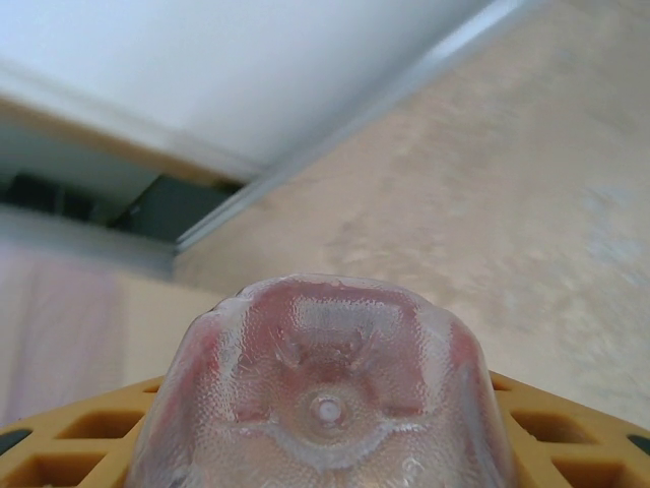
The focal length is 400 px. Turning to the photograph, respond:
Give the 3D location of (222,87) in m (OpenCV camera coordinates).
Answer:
(-0.139, -0.214, 0.556)

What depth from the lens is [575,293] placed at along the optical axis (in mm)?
287

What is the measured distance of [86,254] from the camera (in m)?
0.765

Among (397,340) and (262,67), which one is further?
(262,67)

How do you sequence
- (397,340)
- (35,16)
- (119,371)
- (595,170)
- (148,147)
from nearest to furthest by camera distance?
(397,340)
(595,170)
(119,371)
(35,16)
(148,147)

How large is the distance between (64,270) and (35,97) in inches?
13.45

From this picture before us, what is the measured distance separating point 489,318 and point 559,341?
5.4 cm

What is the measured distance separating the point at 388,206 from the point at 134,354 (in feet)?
0.962

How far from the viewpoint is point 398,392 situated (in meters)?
0.066

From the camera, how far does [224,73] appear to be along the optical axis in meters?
0.532

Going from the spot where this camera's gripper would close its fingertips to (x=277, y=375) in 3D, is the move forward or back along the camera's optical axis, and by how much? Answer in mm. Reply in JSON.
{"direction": "back", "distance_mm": 26}

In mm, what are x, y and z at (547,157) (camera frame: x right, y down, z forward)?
(183, -69, 323)

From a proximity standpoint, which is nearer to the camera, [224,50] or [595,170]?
[595,170]

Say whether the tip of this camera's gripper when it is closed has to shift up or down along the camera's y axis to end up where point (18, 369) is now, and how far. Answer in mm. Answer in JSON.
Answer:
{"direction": "down", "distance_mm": 64}

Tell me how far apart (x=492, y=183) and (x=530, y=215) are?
47 millimetres

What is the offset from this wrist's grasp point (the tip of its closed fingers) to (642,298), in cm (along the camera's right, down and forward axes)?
(20.8, 0.3, 16.5)

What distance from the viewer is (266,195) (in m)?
0.630

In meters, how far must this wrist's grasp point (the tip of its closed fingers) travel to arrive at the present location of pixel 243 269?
0.555

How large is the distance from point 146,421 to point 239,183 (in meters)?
0.750

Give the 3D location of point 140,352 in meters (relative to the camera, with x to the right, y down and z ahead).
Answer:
(-0.171, 0.104, 0.375)

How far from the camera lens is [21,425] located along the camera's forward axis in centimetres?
6.6

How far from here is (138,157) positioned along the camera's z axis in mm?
693

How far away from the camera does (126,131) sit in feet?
2.074

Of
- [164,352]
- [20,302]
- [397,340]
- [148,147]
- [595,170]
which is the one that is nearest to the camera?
[397,340]

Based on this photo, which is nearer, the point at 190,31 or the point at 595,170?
the point at 595,170

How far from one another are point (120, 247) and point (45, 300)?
0.514m

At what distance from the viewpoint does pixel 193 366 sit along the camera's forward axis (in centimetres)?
6.8
